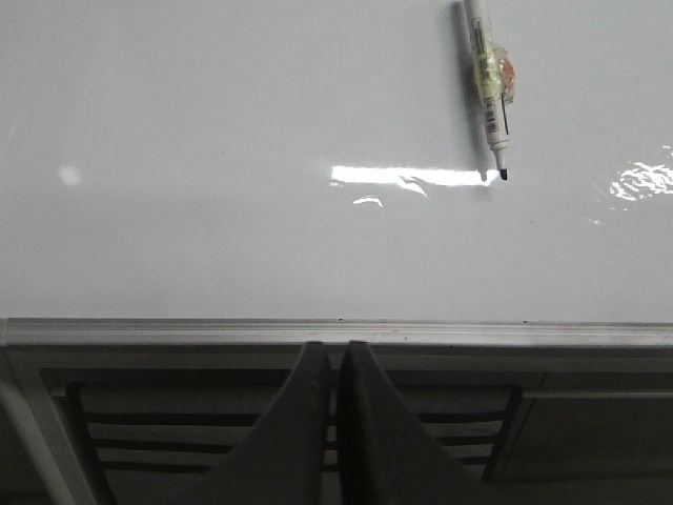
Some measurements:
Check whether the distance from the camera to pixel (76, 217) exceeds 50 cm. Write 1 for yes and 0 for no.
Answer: 0
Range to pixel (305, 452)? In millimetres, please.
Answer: Around 72 mm.
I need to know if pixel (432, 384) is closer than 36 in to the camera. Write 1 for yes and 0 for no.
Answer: 1
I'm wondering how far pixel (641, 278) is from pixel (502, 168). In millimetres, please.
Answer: Around 142 mm.
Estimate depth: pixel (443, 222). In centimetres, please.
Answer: I'd say 37.6 cm.
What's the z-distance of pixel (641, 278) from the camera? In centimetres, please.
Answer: I'd estimate 38.9 cm.
